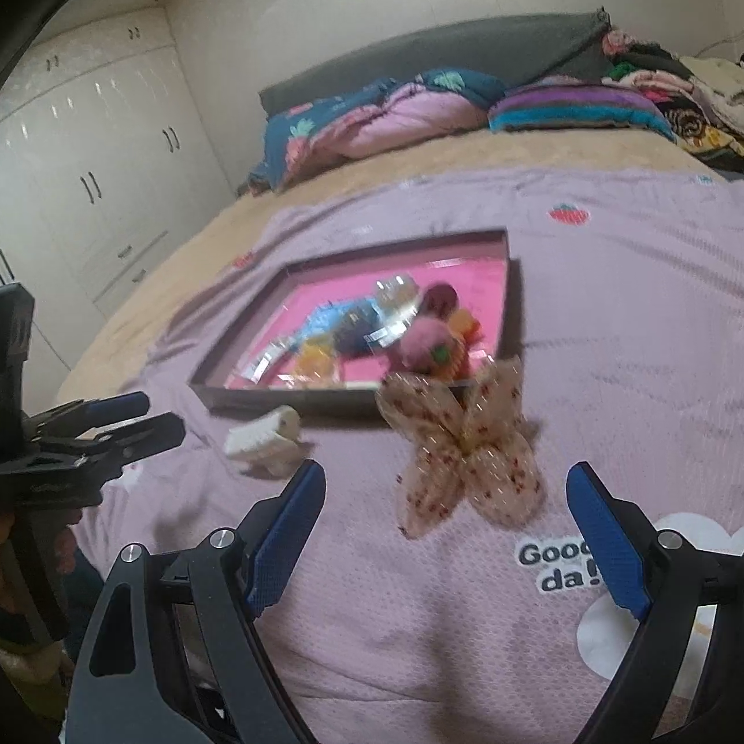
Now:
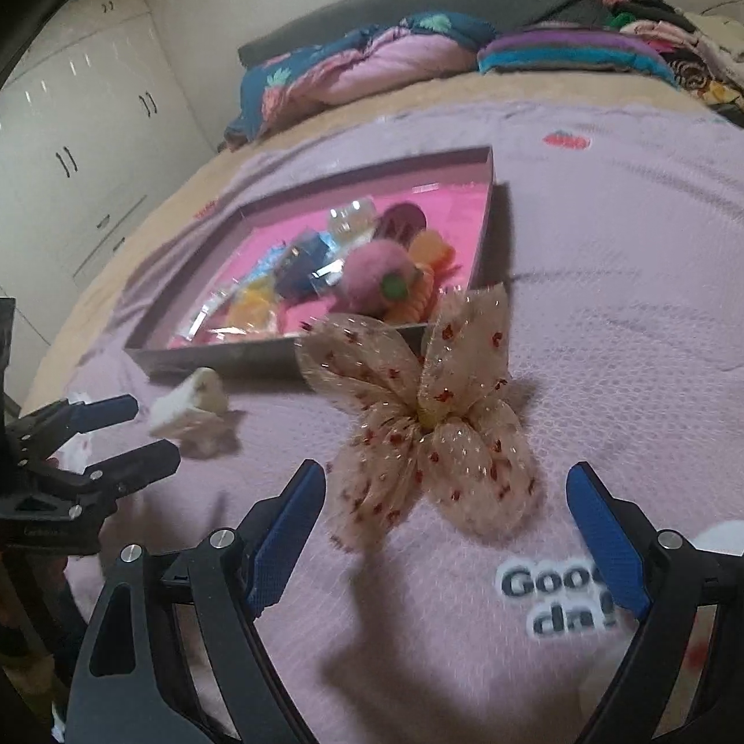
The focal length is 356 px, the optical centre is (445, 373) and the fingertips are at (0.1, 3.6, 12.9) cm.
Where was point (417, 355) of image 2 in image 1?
[460, 403]
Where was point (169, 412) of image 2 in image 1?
[251, 442]
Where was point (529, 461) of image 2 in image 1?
[535, 471]
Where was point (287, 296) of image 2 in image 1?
[344, 352]
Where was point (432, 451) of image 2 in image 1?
[471, 467]
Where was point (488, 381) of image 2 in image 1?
[509, 420]
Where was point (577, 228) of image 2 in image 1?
[575, 301]
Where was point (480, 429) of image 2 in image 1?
[503, 451]
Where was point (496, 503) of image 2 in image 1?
[514, 500]
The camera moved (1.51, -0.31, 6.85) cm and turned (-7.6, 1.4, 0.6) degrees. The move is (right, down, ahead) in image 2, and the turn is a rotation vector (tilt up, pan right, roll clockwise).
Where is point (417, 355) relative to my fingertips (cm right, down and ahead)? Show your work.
In image 1: (460, 403)
Lens distortion: small
Corrected for the turn = (460, 403) rotated by (7.6, -1.4, -0.6) degrees = (451, 356)
Parallax in x = 451 − 417 = 34 px
Pixels from centre = 451 − 445 = 6 px
Depth = (focal length × move right − pixels from centre × move ahead) ÷ parallax = (356 × 1.51 − 6 × 6.85) ÷ 34 = (537.56 − 41.1) ÷ 34 = 496.46 ÷ 34 = 14.6 cm
Right of the camera = (x − centre x) × depth ÷ focal length = (417 − 445) × 14.6 ÷ 356 = -1.1 cm
Down from the camera = (y − centre y) × depth ÷ focal length = (355 − 373) × 14.6 ÷ 356 = -0.7 cm
Offset = (right, down, depth) − fingertips = (-1.1, -0.7, 14.6) − (0.1, 3.6, 12.9) = (-1.2, -4.3, 1.7) cm
Between the fingers? no
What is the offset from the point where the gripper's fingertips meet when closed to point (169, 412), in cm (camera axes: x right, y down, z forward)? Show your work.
In image 1: (251, 442)
Lens distortion: too large to triangulate
Depth by eye ≈ 15.8 cm
Right of the camera ≈ -15.8 cm
Down from the camera ≈ 2.2 cm
Offset = (right, down, depth) − fingertips = (-15.8, 2.2, 15.8) − (0.1, 3.6, 12.9) = (-15.9, -1.4, 2.9) cm
Between the fingers? no
